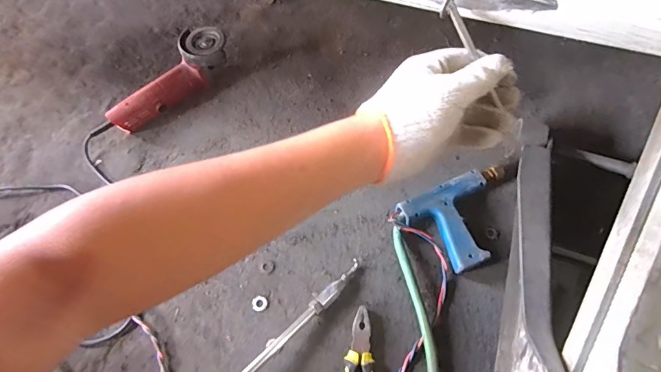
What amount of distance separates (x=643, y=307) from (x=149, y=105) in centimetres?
81.9

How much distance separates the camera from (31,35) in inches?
37.34

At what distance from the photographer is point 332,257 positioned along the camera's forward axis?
2.300 ft

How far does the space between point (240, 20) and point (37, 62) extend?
0.466m

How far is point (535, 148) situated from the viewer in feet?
2.355

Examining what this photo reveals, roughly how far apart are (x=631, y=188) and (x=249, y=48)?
76.7 cm

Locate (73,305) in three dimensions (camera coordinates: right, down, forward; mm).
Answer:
(-153, 71, 240)

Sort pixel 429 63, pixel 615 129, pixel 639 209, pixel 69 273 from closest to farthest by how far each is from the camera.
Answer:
pixel 69 273 < pixel 429 63 < pixel 639 209 < pixel 615 129

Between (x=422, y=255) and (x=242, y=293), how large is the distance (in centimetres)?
30.9

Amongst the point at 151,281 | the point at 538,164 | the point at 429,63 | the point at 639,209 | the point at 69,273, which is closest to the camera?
the point at 69,273

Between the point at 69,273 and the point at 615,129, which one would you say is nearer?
the point at 69,273

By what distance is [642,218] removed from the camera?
0.450m

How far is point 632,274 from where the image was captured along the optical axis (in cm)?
44.6

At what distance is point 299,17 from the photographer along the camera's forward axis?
38.62 inches

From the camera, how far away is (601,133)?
2.760ft

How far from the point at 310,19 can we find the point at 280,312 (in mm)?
692

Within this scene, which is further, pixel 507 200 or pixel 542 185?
pixel 507 200

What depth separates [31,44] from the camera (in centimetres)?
93.9

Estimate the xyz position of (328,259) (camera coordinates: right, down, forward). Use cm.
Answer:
(-0.4, 12.6, 69.9)

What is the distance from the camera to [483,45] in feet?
3.080

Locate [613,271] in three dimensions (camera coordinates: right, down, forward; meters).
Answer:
(0.321, 0.097, 0.467)

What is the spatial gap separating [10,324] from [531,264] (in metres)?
0.585

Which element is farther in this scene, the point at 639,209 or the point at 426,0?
the point at 639,209
